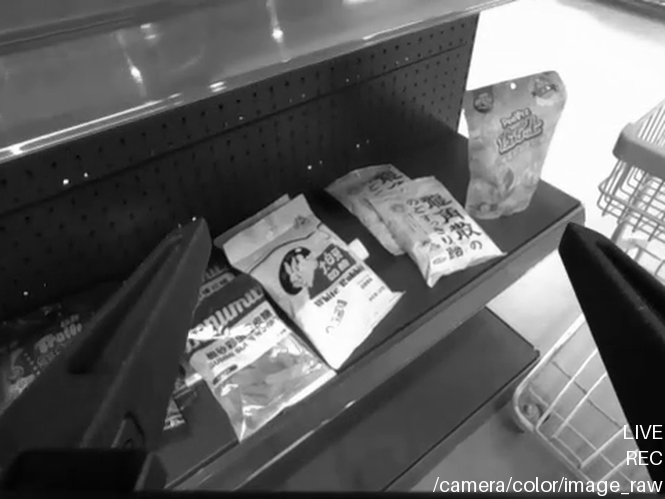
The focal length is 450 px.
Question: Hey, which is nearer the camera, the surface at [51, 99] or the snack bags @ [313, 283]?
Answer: The surface at [51, 99] is closest.

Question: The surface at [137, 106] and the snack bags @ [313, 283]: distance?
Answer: Just about 15.0 inches.

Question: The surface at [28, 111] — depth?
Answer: Estimated at 7.4 inches.

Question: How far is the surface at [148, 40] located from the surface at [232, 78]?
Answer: Estimated: 1.5 inches.

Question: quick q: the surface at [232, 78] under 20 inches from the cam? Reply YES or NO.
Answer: YES.

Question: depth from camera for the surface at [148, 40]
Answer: Somewhere near 7.9 inches.

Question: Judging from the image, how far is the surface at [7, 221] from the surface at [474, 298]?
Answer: It's about 22.4 inches.

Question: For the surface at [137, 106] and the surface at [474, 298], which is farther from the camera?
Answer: The surface at [474, 298] sits farther back.

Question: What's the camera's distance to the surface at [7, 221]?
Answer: Approximately 19.8 inches.

